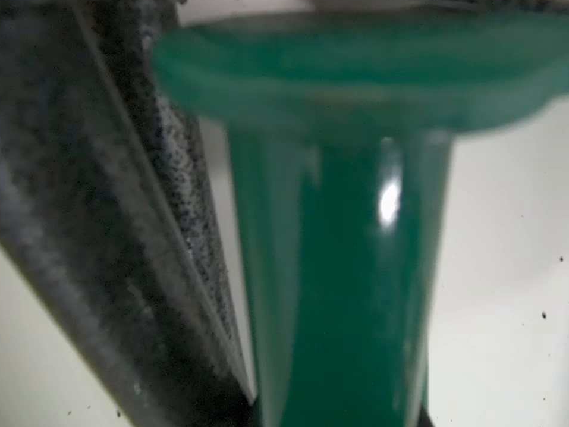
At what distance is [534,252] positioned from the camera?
174 millimetres

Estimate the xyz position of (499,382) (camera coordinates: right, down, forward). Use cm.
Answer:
(11.0, 8.0, 20.7)

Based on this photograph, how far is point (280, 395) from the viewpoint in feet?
0.22

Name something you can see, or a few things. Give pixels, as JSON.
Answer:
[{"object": "dark speckled hoe", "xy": [43, 122]}, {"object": "small hoe", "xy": [340, 263]}]

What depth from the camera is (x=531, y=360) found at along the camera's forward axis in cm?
20.8

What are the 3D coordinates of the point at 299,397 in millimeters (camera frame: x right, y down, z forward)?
(3, 25, 62)

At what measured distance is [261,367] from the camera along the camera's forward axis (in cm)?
6.7

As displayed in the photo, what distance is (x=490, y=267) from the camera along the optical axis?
169mm

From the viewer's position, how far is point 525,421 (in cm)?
23.1

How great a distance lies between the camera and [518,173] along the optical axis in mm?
152

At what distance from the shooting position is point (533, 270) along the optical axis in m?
0.18
